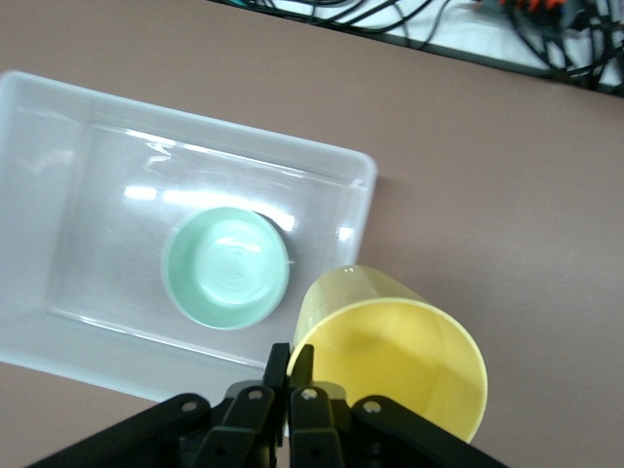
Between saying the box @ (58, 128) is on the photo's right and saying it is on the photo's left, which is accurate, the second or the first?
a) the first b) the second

b) the second

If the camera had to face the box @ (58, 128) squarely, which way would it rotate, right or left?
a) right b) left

b) left

